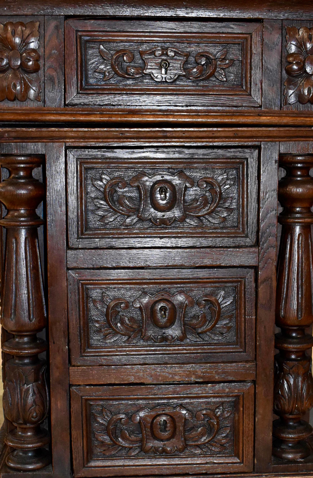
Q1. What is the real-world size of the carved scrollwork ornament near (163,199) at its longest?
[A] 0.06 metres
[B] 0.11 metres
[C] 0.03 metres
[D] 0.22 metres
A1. [D]

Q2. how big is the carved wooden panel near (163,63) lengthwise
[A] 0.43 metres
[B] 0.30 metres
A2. [B]

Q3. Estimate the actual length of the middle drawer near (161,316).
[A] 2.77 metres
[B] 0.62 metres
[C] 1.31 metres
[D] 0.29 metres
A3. [D]

